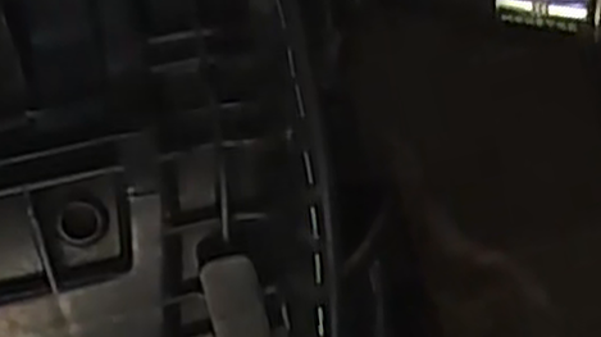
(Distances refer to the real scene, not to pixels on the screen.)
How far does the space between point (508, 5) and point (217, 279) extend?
0.169 metres

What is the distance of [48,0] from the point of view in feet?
1.313

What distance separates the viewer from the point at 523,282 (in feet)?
5.047

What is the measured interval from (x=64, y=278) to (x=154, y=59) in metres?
0.094

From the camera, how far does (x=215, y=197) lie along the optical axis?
1.341 ft

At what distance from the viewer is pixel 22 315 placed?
414mm

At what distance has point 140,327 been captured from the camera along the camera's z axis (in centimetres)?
42.0

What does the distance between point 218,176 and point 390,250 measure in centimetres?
49.2

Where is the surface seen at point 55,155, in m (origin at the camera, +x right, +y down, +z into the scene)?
(-0.091, -0.005, 0.391)

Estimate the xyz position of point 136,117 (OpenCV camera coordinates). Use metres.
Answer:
(-0.063, -0.020, 0.405)

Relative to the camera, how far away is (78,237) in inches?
16.22

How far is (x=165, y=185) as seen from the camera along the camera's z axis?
0.403 m

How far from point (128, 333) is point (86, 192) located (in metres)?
0.062

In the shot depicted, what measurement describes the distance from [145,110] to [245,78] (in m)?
0.042

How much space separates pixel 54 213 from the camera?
0.406 m

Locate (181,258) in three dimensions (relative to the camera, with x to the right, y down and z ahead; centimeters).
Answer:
(-4.7, 3.6, 41.2)

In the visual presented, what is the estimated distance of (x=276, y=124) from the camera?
384 mm

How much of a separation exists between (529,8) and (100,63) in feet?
0.592
